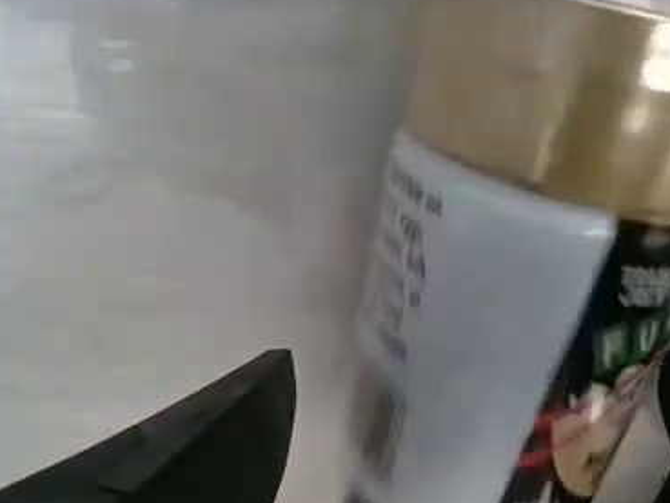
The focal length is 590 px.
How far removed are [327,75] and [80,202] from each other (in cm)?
5.9

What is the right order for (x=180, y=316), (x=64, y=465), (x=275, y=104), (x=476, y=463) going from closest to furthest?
(x=64, y=465) < (x=476, y=463) < (x=275, y=104) < (x=180, y=316)

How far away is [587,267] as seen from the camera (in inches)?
3.20

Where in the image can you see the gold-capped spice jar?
(534, 289)

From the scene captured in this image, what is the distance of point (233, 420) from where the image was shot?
0.082 meters

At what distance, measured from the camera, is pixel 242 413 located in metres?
0.084

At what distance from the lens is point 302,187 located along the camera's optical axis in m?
0.135

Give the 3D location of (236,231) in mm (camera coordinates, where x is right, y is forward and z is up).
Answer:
(-22, 139, 4)

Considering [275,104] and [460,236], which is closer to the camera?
[460,236]

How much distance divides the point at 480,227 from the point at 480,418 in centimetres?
3.3

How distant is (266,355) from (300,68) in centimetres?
5.8

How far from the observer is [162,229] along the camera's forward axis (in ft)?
0.454

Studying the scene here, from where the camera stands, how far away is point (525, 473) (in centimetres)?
9.7

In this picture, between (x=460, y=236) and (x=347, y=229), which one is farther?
(x=347, y=229)

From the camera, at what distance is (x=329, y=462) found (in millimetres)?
179

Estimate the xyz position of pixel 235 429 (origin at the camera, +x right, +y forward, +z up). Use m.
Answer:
(-0.013, 0.082, -0.024)

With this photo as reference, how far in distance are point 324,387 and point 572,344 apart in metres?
0.090

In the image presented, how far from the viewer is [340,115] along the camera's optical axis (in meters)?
0.127
